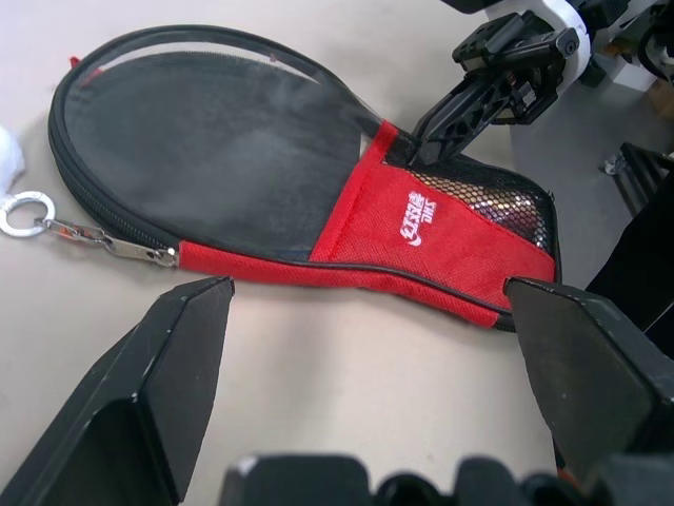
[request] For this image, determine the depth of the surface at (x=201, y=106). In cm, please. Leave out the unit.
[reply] 21.7
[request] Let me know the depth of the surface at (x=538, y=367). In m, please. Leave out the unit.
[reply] 0.089
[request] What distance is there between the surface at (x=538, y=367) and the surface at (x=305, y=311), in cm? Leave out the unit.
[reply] 11.1
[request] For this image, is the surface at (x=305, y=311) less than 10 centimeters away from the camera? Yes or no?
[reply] No.
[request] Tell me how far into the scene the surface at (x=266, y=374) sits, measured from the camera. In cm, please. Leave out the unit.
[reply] 16.4
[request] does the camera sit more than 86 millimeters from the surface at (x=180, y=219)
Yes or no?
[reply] Yes.
